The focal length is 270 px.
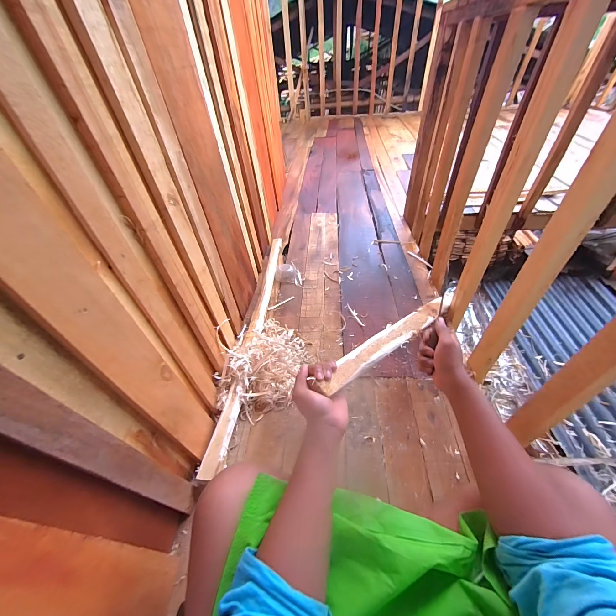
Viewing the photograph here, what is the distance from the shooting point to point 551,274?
1.676 feet

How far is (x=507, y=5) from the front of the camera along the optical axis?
60.1 cm

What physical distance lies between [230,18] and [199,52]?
14.23 inches

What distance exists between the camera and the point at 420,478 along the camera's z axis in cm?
58.3

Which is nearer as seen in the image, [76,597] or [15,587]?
[15,587]

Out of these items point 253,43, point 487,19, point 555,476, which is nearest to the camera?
point 555,476

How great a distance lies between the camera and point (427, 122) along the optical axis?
3.505 ft

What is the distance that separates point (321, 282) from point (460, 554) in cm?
84.5

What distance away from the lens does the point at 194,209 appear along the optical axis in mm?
630

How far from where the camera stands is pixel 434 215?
1065 millimetres

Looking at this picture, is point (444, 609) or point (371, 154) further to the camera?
point (371, 154)

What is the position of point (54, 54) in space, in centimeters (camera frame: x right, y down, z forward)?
(-30.2, -30.2, 32.0)

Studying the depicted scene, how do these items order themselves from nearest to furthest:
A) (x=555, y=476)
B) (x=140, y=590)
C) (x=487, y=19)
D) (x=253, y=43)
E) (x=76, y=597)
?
1. (x=76, y=597)
2. (x=555, y=476)
3. (x=140, y=590)
4. (x=487, y=19)
5. (x=253, y=43)

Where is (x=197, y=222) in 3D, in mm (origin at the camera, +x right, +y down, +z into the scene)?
(-263, -204, 640)

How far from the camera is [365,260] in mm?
1142

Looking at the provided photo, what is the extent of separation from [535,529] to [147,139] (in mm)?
816

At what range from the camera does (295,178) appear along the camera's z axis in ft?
6.07

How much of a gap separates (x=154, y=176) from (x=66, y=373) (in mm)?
358

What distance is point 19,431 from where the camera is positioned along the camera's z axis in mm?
278

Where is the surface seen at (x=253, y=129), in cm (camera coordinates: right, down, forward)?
(-22.7, -73.7, 110.8)

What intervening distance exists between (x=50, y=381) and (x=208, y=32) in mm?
910

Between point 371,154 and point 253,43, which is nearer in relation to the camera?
point 253,43

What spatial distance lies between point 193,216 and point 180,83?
0.899 ft
